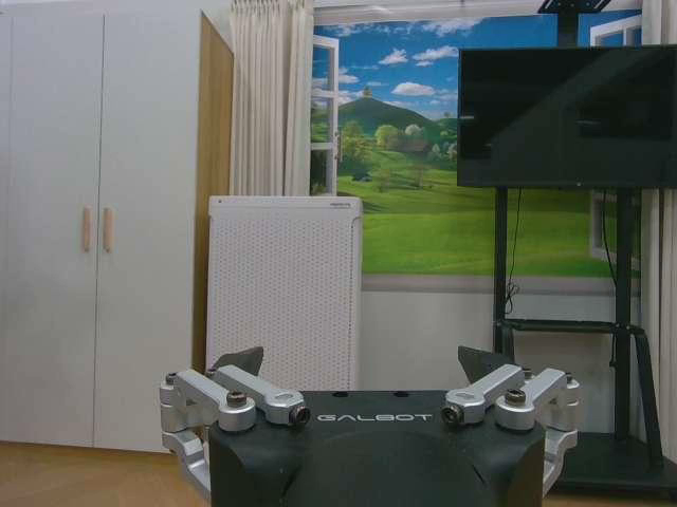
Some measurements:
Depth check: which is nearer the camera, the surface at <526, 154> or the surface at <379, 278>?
the surface at <526, 154>
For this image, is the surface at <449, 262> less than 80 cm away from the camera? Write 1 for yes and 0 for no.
0
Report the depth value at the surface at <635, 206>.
184 cm
